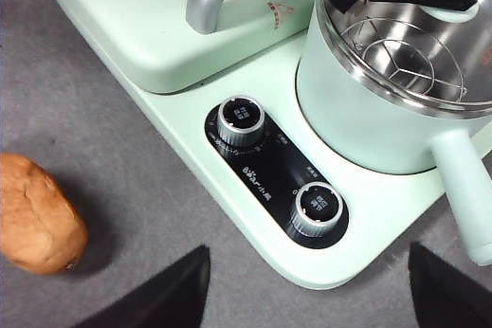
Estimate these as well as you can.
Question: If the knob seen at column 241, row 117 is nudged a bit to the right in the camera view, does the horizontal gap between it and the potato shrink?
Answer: No.

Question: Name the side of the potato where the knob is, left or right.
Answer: Right.

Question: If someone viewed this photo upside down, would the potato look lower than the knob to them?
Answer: No.

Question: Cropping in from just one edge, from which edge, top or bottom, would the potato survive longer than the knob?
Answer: Top.

